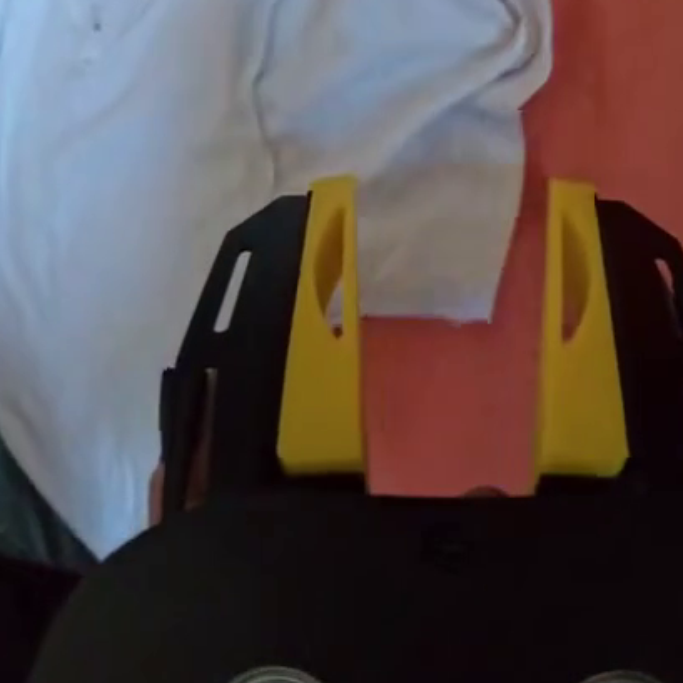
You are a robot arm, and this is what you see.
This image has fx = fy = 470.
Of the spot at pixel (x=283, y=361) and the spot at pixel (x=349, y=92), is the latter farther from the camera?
yes
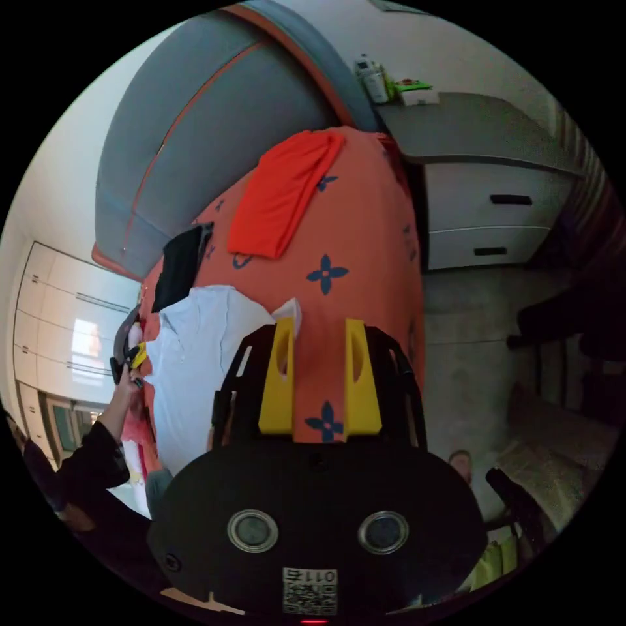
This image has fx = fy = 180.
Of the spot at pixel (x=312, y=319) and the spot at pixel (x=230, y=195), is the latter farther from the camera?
yes
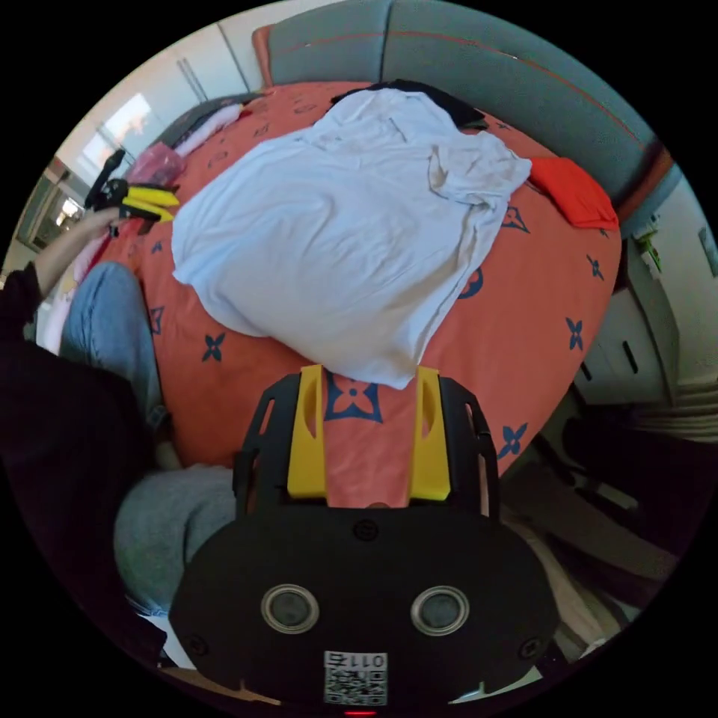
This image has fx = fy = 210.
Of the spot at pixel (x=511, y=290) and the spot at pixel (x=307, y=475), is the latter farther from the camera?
no
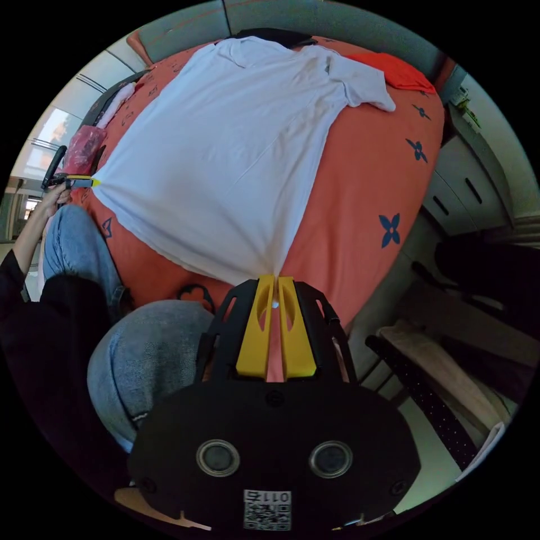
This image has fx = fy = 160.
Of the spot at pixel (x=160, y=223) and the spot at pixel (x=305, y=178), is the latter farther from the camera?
no
